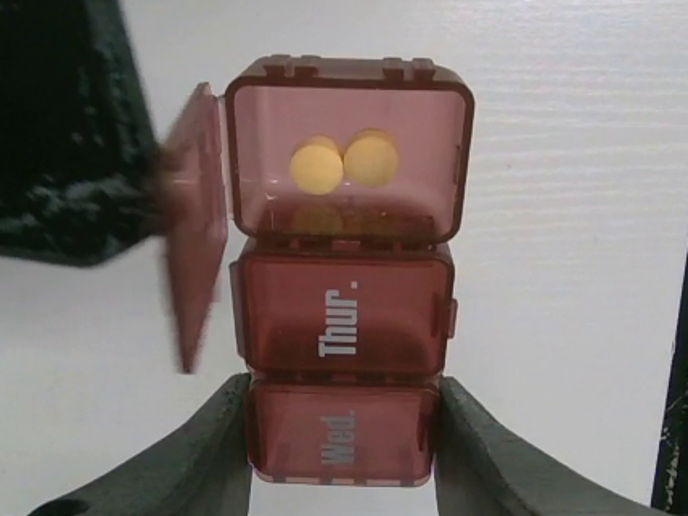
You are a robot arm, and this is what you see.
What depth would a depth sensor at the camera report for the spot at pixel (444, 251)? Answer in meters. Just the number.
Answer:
0.111
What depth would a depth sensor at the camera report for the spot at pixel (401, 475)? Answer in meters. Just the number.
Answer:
0.130
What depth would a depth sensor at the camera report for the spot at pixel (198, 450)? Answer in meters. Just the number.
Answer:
0.097
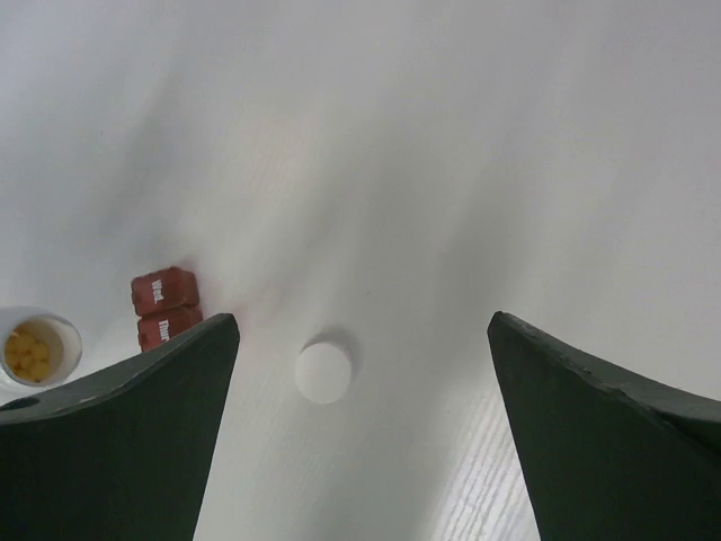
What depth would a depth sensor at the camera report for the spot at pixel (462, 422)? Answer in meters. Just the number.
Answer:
0.275
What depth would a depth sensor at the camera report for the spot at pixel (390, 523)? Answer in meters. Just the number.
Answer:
0.276
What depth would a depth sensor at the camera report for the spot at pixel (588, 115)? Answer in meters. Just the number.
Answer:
0.283
